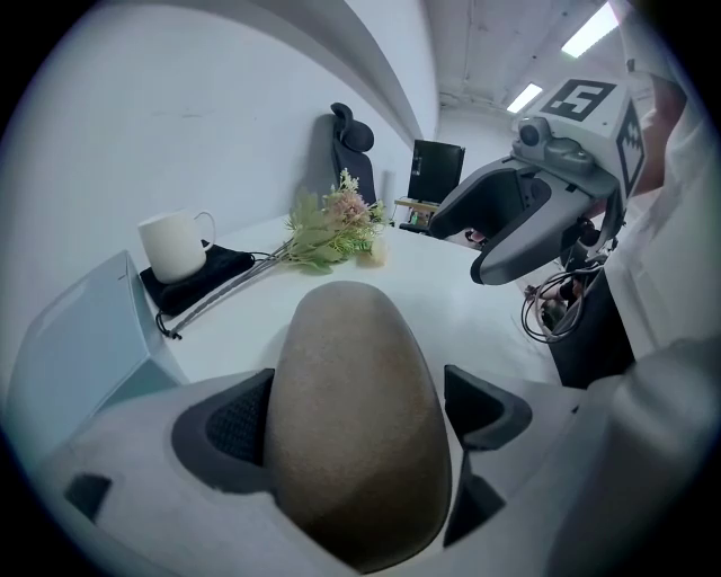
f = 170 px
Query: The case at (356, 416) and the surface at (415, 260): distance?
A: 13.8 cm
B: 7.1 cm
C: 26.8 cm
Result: C
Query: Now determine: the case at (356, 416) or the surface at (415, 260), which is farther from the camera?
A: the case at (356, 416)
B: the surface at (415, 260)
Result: B
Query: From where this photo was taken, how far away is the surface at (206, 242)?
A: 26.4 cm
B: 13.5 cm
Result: A
